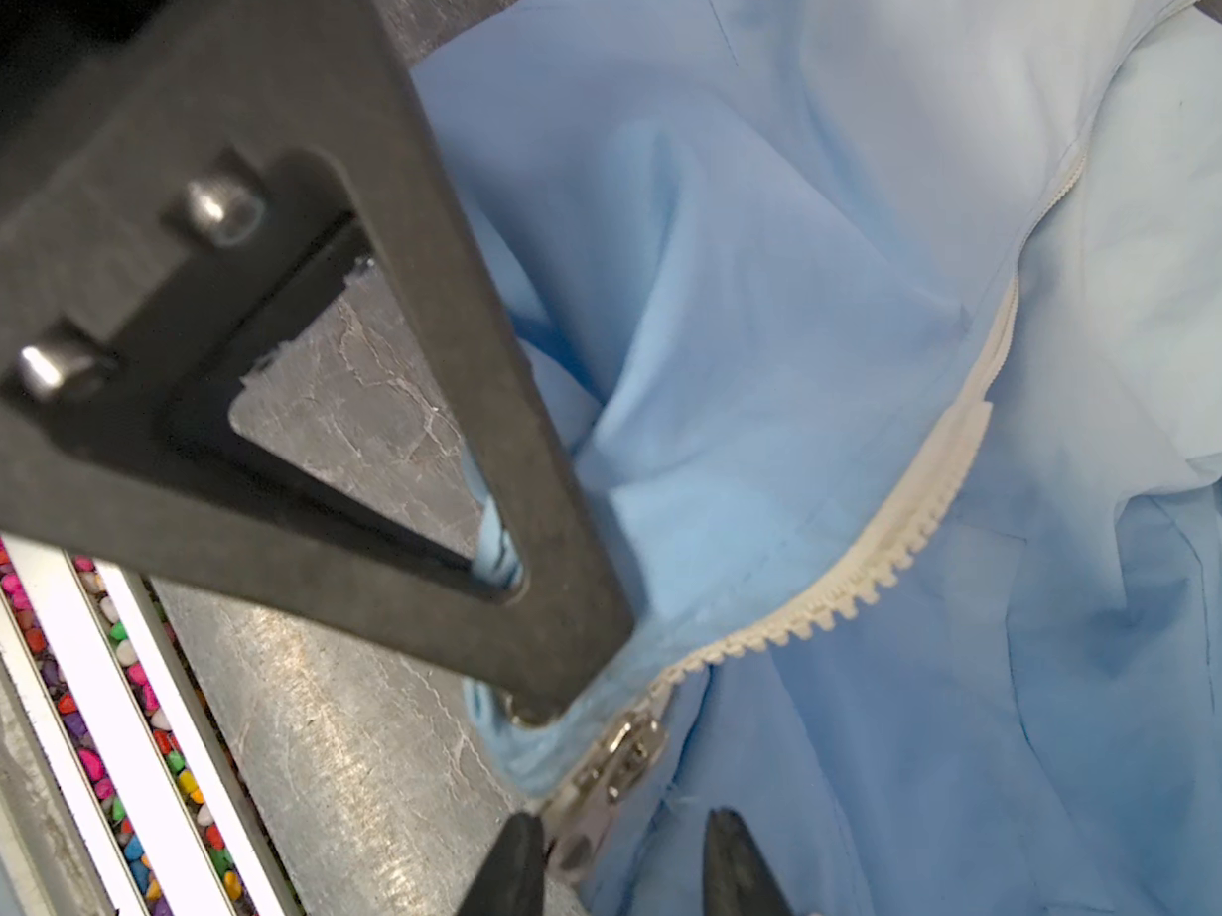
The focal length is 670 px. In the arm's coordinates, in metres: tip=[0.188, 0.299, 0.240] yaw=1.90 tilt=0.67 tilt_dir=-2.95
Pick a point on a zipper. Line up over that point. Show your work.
Zipper: pixel (582, 807)
Where the gripper would land: (609, 843)
Error right in the picture ≈ -0.004 m
Error up in the picture ≈ 0.006 m
Picture right, in the arm's axes = (cos(yaw), sin(yaw)) = (cos(1.90), sin(1.90)) = (-0.323, 0.946)
Picture up, in the arm's axes = (-sin(yaw), cos(yaw)) = (-0.946, -0.323)
Move = error right × picture right + error up × picture up = -0.004 × (-0.323, 0.946) + 0.006 × (-0.946, -0.323) = (-0.004, -0.006) m
Target = tip + move = (0.188, 0.299) + (-0.004, -0.006) = (0.184, 0.293) m
Length of the move = √((-0.004)² + (-0.006)²) = 0.007 m
Lined up before moving (within 0.02 m)? 0.007 < 0.02, so yes
